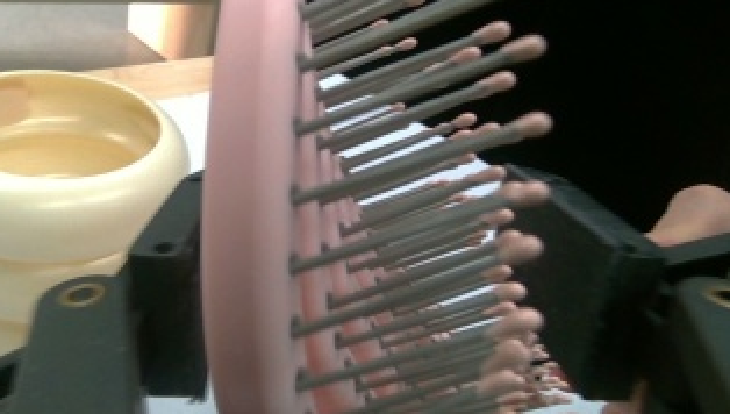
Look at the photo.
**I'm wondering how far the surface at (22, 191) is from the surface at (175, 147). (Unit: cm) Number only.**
5.9

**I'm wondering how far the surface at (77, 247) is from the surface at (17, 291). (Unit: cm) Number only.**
3.1

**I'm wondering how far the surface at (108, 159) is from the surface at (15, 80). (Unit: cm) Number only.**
5.2

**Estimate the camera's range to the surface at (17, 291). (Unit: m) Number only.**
0.171

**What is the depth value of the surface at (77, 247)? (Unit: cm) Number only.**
16.6

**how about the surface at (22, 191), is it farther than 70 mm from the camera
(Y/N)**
Y

